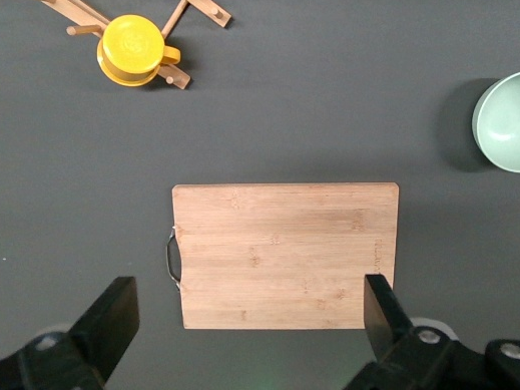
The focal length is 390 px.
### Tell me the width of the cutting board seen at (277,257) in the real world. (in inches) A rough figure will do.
Around 13 in across.

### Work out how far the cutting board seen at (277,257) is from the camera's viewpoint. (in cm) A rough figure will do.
Estimated at 59 cm.

